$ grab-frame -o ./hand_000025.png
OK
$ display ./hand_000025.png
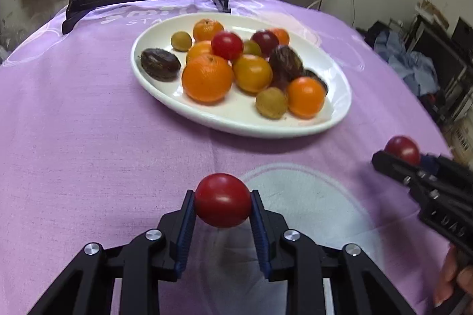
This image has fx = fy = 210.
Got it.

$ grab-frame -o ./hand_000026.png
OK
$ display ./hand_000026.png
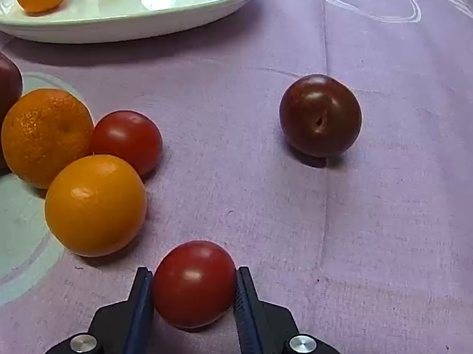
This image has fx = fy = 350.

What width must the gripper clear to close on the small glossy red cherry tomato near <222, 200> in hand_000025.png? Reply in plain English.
The small glossy red cherry tomato near <222, 200> in hand_000025.png: about 0.030m.

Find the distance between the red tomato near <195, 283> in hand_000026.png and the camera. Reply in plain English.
That's 0.105m.

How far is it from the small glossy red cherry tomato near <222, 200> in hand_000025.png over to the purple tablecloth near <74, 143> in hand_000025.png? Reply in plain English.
~0.140m

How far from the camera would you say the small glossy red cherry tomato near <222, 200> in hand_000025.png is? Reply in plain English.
0.103m.

